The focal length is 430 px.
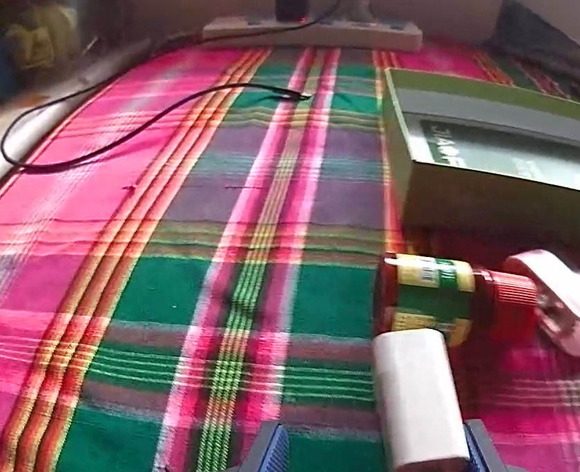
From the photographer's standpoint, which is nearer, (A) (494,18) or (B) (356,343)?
(B) (356,343)

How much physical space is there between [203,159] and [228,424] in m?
0.174

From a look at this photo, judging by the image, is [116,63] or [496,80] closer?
[496,80]

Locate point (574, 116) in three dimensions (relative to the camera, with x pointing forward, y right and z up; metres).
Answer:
(0.279, 0.219, 0.109)

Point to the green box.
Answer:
(537,177)

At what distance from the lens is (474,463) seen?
8.1cm

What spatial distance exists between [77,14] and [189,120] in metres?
0.312

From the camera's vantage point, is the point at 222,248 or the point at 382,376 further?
the point at 222,248

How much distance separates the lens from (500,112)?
11.43 inches

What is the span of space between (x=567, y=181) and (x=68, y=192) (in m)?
0.324

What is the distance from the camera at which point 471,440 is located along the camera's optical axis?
0.296ft

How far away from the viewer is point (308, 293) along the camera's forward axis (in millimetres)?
171

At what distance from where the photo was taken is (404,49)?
0.462m

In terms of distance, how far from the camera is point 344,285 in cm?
17.3

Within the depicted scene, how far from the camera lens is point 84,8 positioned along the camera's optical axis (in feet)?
1.466

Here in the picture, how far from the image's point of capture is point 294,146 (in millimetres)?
267

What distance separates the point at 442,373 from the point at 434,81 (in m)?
0.248

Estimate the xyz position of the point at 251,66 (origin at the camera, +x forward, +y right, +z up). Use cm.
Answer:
(40.7, -4.4, 17.1)
